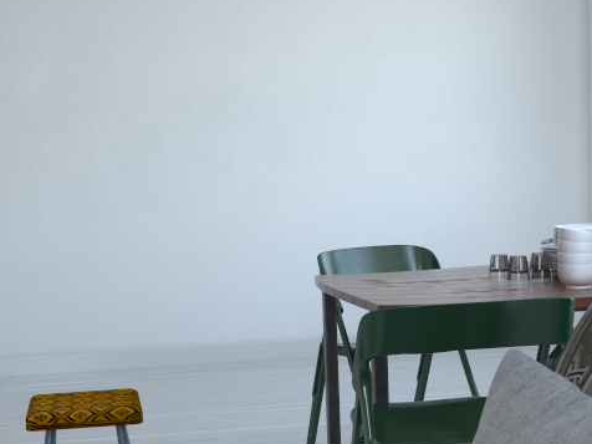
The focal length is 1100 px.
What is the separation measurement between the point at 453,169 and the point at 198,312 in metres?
2.13

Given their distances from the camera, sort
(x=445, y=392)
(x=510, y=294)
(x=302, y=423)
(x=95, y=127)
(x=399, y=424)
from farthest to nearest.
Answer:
1. (x=95, y=127)
2. (x=445, y=392)
3. (x=302, y=423)
4. (x=510, y=294)
5. (x=399, y=424)

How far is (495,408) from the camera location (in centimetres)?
217

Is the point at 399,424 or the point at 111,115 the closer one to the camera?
the point at 399,424

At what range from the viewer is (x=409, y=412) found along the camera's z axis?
3.61 m

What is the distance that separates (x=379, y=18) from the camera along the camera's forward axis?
8060mm

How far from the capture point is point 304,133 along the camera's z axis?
7991mm

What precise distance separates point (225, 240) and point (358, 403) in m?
4.65

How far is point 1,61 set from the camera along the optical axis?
757 cm

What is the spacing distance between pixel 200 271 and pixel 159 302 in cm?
37

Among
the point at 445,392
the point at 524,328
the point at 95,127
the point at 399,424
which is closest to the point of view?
the point at 524,328

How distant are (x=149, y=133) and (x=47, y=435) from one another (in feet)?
13.6

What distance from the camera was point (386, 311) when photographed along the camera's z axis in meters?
3.14

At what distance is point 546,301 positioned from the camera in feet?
10.5

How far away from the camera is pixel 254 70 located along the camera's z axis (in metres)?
7.91

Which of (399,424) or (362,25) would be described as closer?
(399,424)

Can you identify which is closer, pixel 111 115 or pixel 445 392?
pixel 445 392

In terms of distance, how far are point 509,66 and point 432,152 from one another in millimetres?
839

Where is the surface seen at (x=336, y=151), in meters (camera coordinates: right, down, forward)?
(0.29, -0.51, 8.04)

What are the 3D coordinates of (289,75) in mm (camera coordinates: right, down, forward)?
(-55, -1042, 7955)

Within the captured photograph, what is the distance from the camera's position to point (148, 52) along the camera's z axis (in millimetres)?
7760

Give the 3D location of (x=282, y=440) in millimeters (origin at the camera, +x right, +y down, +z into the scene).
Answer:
(-66, 1115, 5584)

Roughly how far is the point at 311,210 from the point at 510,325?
489cm
